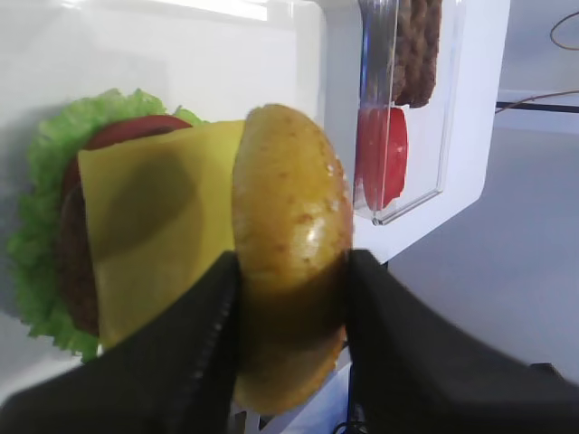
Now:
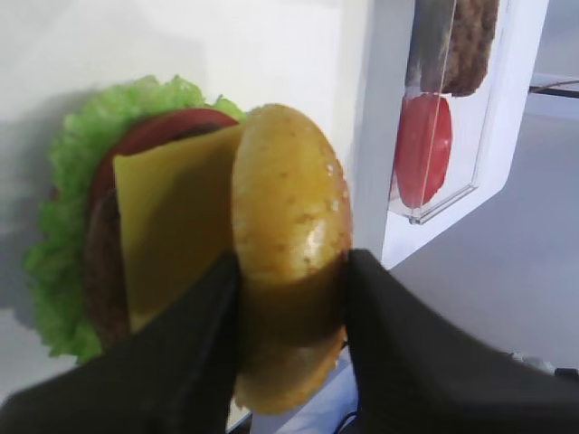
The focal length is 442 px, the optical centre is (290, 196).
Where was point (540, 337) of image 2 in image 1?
[534, 348]
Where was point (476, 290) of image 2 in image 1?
[468, 303]
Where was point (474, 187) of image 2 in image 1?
[438, 192]
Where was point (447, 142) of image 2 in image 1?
[402, 148]
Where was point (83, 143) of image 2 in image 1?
[55, 145]
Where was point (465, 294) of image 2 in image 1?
[457, 308]
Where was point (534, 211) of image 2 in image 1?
[518, 221]
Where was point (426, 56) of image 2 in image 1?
[376, 71]
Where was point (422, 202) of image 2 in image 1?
[383, 204]
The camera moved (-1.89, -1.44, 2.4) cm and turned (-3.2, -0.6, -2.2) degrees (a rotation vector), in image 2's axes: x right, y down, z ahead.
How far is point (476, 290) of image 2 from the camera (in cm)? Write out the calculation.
In image 1: (468, 303)
Lens distortion: small
Without the rotation = (468, 303) rotated by (3.2, 0.6, 2.2) degrees = (467, 284)
Shift in x = 467 - 476 = -9 px, too small to triangulate
Estimated depth ≈ 144.0 cm
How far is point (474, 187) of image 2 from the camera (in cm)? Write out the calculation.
In image 1: (438, 192)
Lens distortion: small
Without the rotation = (438, 192) rotated by (3.2, 0.6, 2.2) degrees = (444, 173)
Shift in x = 444 - 474 = -30 px
Pixels from centre = 444 - 290 = 154 px
Depth = (focal length · move right - pixels from centre · move ahead) / shift = (442 · (-1.89) - 154 · 2.4) / (-30) = (-835.38 - 369.6) / (-30) = -1204.98 / (-30) = 40.2 cm
